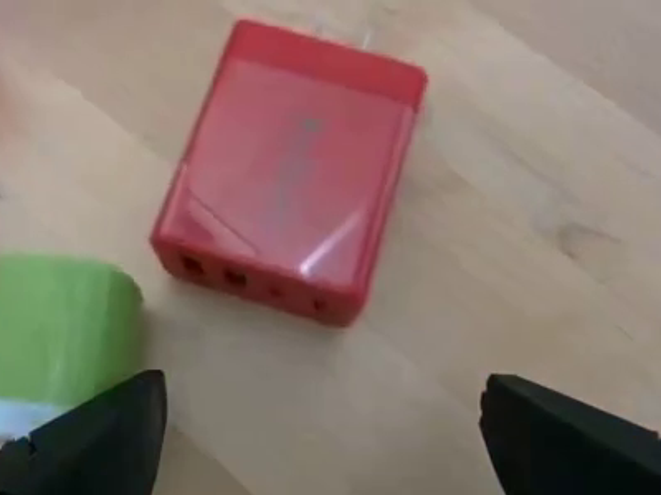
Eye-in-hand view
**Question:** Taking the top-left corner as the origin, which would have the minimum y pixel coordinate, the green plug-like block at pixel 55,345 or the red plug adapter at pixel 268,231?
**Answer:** the red plug adapter

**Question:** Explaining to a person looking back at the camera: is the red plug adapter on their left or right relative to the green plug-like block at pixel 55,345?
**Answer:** left

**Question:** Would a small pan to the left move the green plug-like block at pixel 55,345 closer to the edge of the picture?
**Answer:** no

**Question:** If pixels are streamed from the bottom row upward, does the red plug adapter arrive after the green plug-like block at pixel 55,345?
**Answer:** yes

